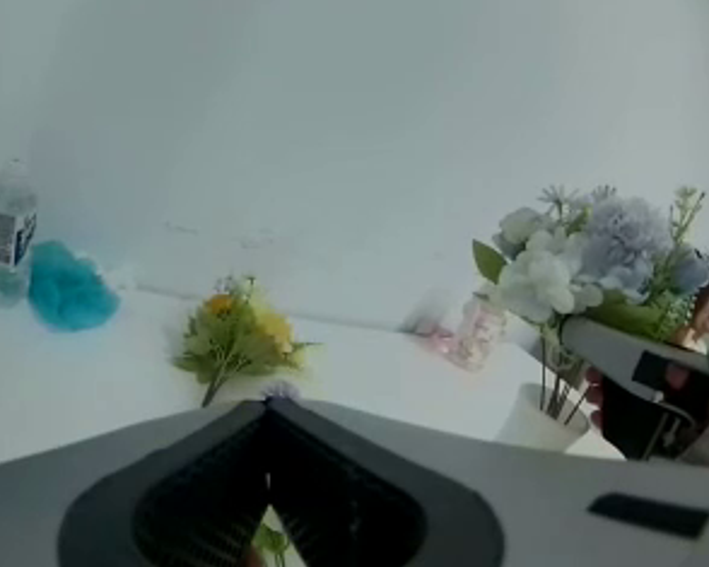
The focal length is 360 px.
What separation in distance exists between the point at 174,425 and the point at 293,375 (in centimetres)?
45.8

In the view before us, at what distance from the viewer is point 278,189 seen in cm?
58.8

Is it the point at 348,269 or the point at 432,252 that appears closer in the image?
the point at 348,269

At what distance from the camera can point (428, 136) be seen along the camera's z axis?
0.665 metres

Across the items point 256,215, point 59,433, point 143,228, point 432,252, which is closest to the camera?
point 59,433

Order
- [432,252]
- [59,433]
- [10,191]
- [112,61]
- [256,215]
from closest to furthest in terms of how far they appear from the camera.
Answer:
[59,433] → [10,191] → [112,61] → [256,215] → [432,252]

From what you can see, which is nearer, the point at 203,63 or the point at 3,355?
the point at 3,355

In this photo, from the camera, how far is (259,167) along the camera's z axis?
0.557m

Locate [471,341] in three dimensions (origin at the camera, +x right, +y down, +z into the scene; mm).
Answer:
(236, 118, 761)

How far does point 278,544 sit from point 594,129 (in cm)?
109.5

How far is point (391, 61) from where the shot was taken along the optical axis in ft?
1.878

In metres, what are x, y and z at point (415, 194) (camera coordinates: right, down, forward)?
(0.123, -0.170, 0.708)

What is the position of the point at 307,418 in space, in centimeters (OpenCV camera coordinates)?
(-1.2, 3.7, 10.0)

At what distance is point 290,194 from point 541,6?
2.303 feet

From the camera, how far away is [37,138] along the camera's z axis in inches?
14.96

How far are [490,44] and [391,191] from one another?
0.367m

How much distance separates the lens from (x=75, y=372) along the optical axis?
338 mm

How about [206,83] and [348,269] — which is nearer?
[206,83]

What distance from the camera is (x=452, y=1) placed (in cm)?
56.9

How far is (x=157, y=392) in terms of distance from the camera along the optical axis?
0.382 meters

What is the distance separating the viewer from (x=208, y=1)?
0.408m

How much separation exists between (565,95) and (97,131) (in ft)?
3.257

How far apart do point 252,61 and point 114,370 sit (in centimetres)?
48.5
